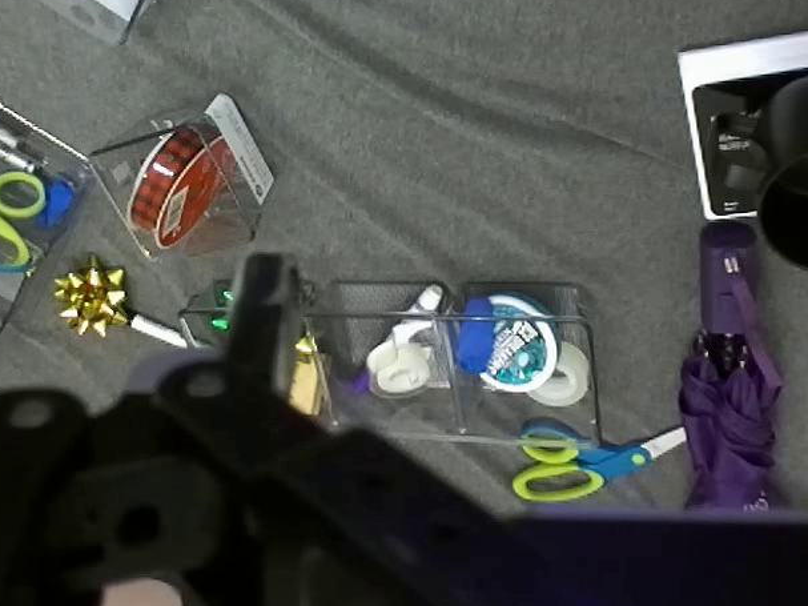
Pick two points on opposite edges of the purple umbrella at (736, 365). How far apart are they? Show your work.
True span ~ 6.6 cm
Edges: (683, 364), (775, 367)
Span in pixels = sqrt((775 - 683)**2 + (367 - 364)**2) = 92 px
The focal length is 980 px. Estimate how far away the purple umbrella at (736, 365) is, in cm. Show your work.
Distance = focal length * true span / span in pixels = 980 * 6.6 / 92 = 70.3 cm
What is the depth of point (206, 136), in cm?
72.1
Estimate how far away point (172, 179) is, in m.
0.68
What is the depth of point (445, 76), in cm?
69.2
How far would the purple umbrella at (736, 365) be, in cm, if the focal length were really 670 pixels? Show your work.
Distance = focal length * true span / span in pixels = 670 * 6.6 / 92 = 48.1 cm
